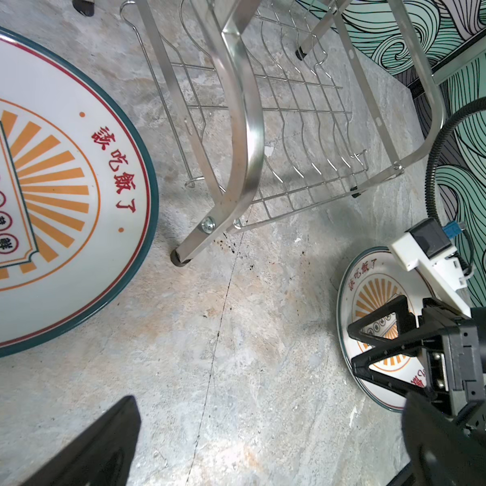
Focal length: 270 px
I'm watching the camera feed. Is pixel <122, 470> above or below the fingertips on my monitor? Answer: below
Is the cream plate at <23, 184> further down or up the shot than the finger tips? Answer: up
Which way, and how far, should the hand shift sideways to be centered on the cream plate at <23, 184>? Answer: 6.5 in left
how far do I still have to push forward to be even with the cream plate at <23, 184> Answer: 4.8 in
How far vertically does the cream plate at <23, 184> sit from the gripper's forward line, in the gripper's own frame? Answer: 1.7 in up
